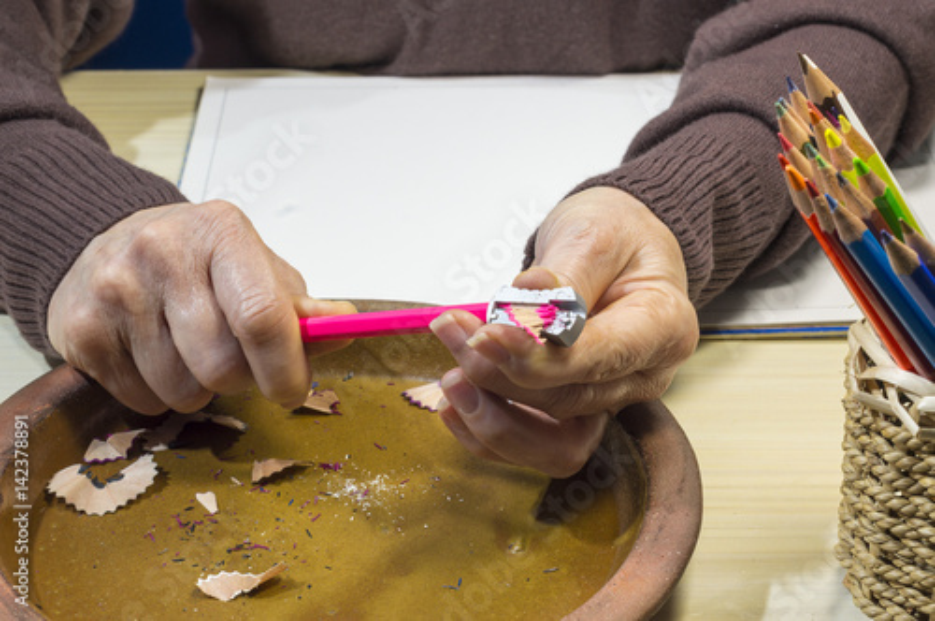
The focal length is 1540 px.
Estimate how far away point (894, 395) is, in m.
0.443
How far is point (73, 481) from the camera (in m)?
0.533
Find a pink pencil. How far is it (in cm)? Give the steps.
Position in the image: (505, 309)
Endpoints: (300, 328), (584, 309)
Apparent size = √((584 - 300)² + (328 - 309)²) = 285 px
True size ≈ 8.2 cm
Depth = focal length · true size / apparent size = 1540 · 8.2 / 285 = 44.3 cm
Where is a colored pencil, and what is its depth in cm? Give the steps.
Position in the image: (857, 283)
Endpoints: (784, 169), (917, 371)
Apparent size = √((917 - 784)² + (371 - 169)²) = 242 px
True size ≈ 6.9 cm
Depth = focal length · true size / apparent size = 1540 · 6.9 / 242 = 43.9 cm
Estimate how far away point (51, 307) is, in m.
0.571
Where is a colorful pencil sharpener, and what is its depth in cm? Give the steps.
Position in the image: (541, 313)
Endpoints: (490, 303), (584, 320)
Apparent size = √((584 - 490)² + (320 - 303)²) = 96 px
True size ≈ 2.7 cm
Depth = focal length · true size / apparent size = 1540 · 2.7 / 96 = 43.3 cm
